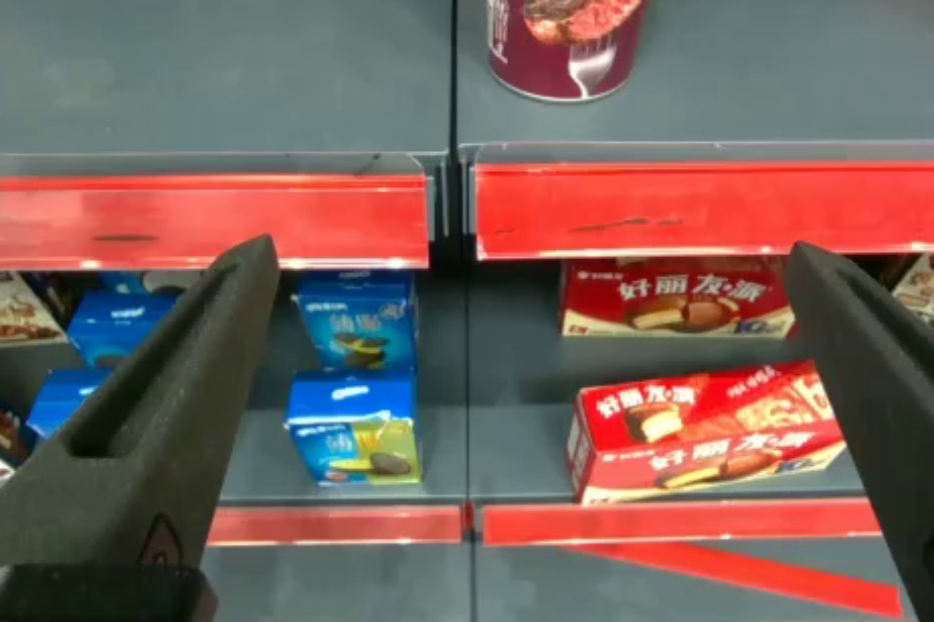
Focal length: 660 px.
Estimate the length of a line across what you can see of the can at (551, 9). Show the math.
Physical size ≈ 6.1 cm
Edges: (488, 9), (643, 9)
Apparent size = 643 - 488 = 155 px
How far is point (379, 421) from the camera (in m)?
0.484
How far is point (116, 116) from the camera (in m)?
0.284
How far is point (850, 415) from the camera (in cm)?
10.1
